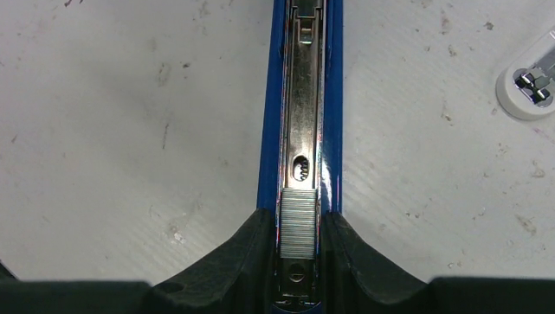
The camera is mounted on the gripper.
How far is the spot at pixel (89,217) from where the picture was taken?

The depth is 16.9 cm.

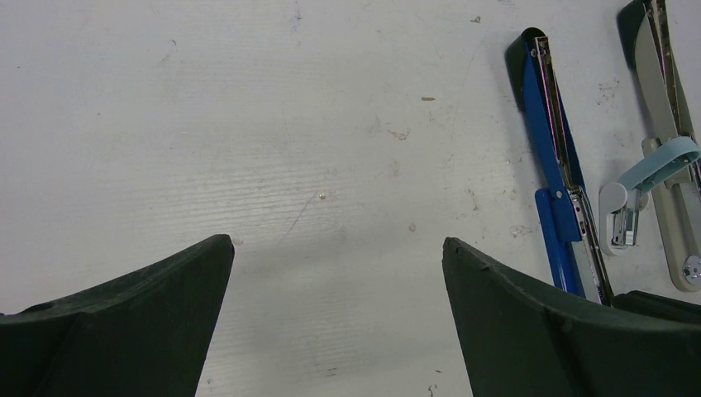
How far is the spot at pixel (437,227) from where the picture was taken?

The depth is 29.6 cm.

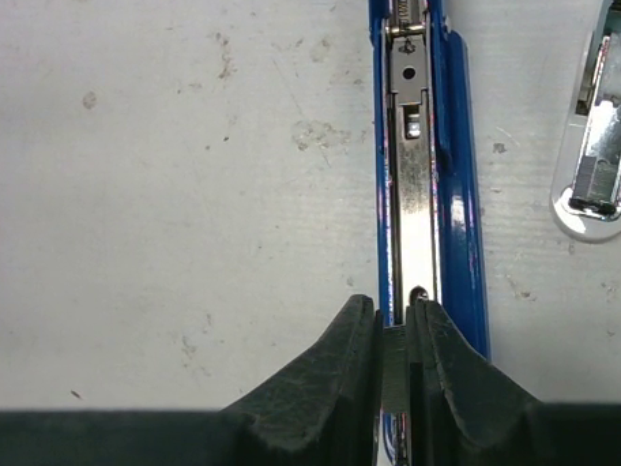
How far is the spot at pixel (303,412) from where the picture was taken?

The depth is 7.8 cm.

